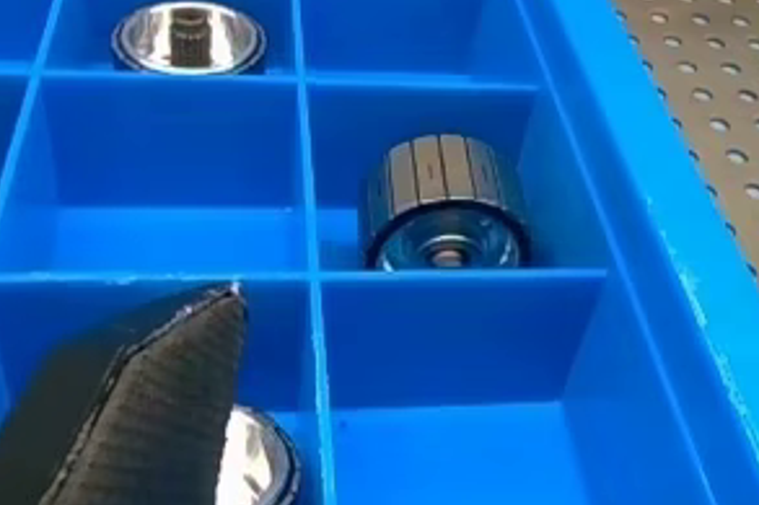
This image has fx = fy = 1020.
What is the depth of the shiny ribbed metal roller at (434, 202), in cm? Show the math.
True size ≈ 3.0 cm
Edges: (363, 202), (521, 202)
Apparent size = 521 − 363 = 158 px
Depth = focal length × true size ÷ apparent size = 1020 × 3.0 ÷ 158 = 19.4 cm
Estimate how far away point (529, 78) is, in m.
0.22
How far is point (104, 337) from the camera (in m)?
0.08
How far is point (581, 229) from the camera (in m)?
0.19
